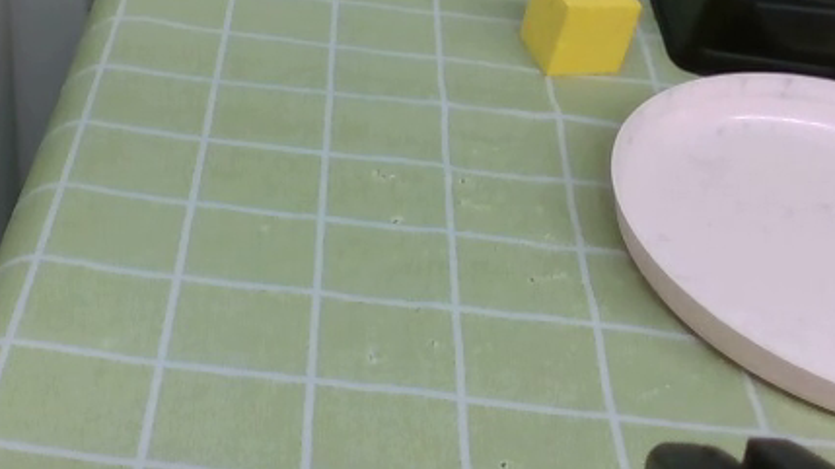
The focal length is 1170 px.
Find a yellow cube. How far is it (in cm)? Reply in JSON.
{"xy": [582, 12], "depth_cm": 52.4}
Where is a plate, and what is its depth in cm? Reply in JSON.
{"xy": [760, 181], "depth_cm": 48.8}
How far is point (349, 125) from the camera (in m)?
0.501
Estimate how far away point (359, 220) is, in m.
0.450
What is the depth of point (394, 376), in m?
0.388
